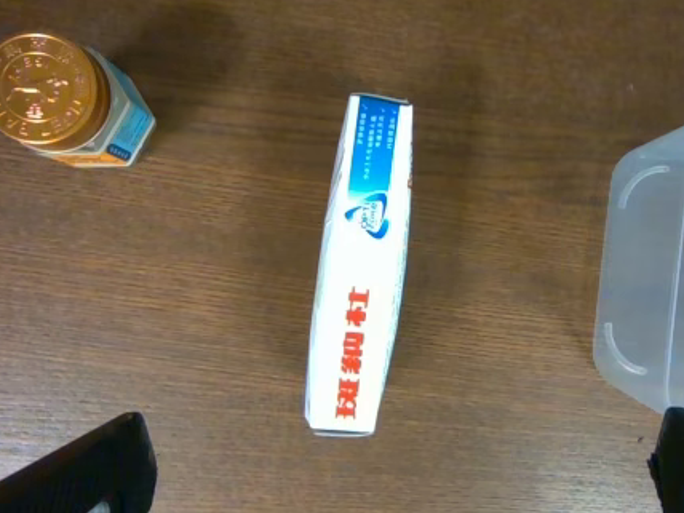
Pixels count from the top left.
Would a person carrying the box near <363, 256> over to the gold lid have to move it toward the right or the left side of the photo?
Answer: left
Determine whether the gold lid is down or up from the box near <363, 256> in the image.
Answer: up
